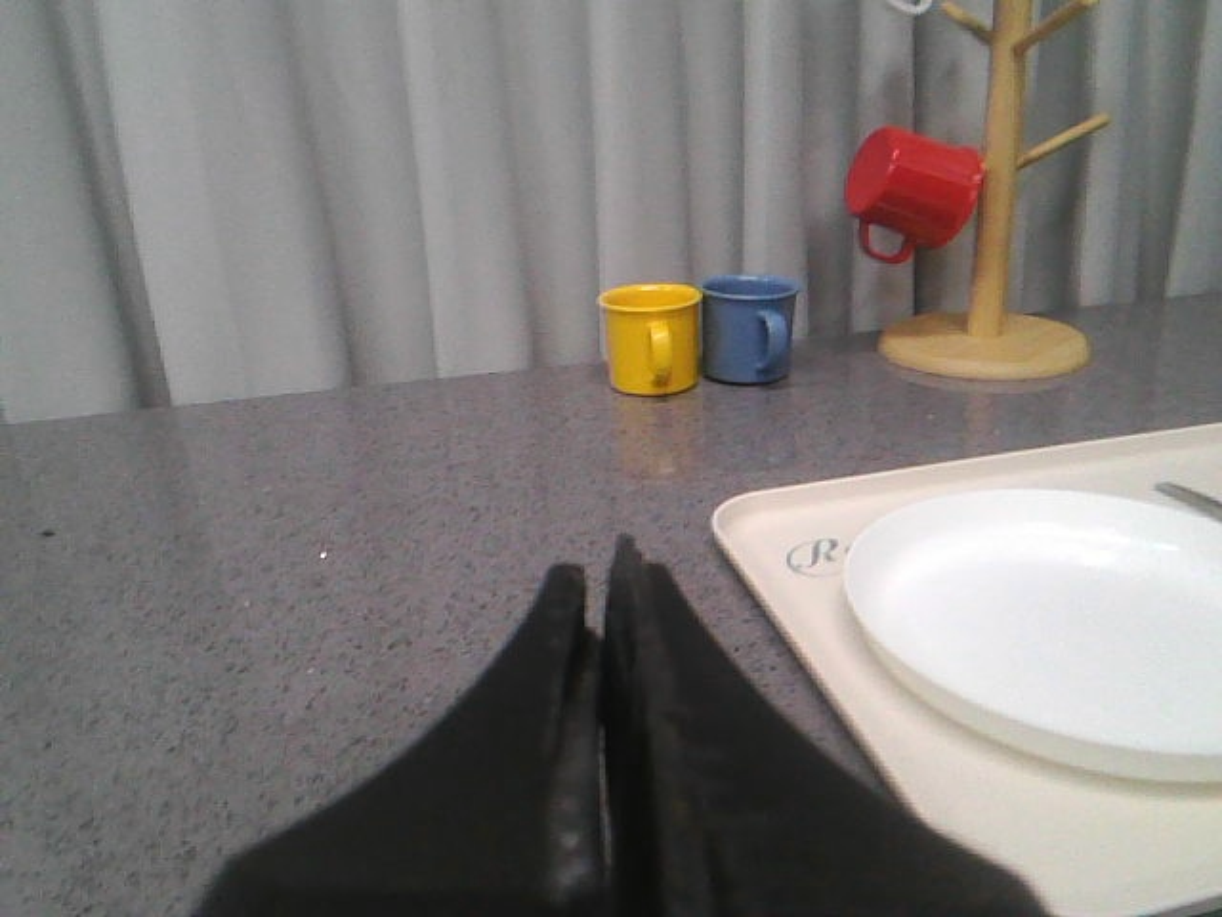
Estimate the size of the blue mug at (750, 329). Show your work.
Physical span: about 6.7 cm
Edge pixels: (703, 329), (791, 329)
Apparent span = 791 - 703 = 88 px
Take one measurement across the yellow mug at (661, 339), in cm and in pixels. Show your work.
Physical span: about 6.6 cm
Edge pixels: (606, 339), (695, 339)
Apparent span = 695 - 606 = 89 px
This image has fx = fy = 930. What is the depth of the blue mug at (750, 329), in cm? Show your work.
Depth = focal length * physical span / apparent span = 930 * 6.7 / 88 = 70.8 cm
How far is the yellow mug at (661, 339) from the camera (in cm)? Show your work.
Depth = focal length * physical span / apparent span = 930 * 6.6 / 89 = 69.0 cm
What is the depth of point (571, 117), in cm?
72.1
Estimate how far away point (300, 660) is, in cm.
39.7
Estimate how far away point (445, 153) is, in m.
0.70
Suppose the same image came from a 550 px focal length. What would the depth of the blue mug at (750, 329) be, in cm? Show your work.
Depth = focal length * physical span / apparent span = 550 * 6.7 / 88 = 41.9 cm
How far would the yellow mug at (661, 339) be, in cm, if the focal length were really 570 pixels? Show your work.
Depth = focal length * physical span / apparent span = 570 * 6.6 / 89 = 42.3 cm
